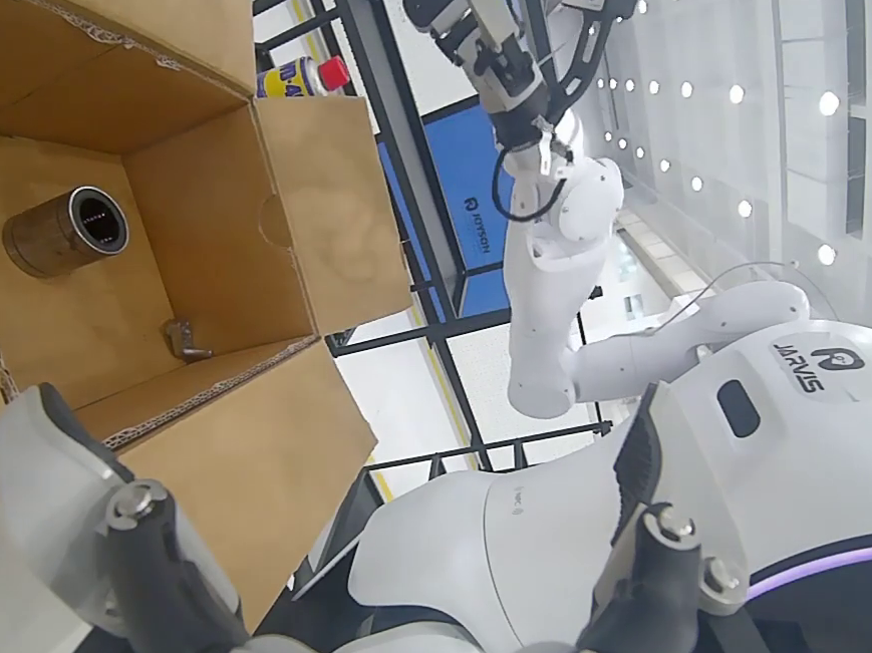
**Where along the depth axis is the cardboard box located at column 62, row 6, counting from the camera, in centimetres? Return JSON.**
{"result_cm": 24.1}

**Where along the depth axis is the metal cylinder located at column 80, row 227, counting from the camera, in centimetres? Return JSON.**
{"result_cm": 32.6}

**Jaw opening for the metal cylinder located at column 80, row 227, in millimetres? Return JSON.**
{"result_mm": 48}

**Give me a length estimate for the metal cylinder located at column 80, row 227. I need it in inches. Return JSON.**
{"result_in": 3.4}

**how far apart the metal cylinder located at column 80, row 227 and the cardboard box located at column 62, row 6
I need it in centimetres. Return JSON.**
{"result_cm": 13.5}

